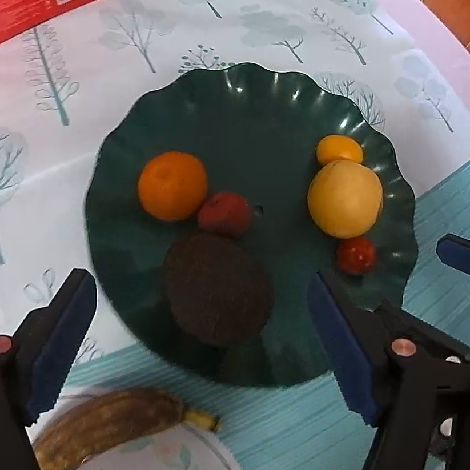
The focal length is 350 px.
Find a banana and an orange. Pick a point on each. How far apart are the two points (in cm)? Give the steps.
Banana: pixel (118, 417), depth: about 16.9 cm
Orange: pixel (172, 188), depth: about 22.0 cm
Gap in the image plane: about 13.7 cm
Depth gap = 22.0 - 16.9 = 5.1 cm
Straight-line distance = sqrt(gap in the image plane^2 + depth gap^2) = sqrt(13.7^2 + 5.1^2) = 14.6 cm
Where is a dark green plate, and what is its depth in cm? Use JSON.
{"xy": [254, 124], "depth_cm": 27.7}
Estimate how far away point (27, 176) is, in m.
0.26
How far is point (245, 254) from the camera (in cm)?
19.2
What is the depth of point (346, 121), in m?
0.27
